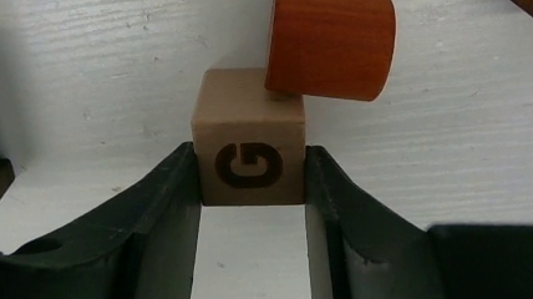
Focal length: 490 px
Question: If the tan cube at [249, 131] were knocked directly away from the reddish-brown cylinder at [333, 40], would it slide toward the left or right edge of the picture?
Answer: Left

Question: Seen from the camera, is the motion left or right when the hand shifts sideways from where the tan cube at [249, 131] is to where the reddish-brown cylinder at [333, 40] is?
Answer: Right

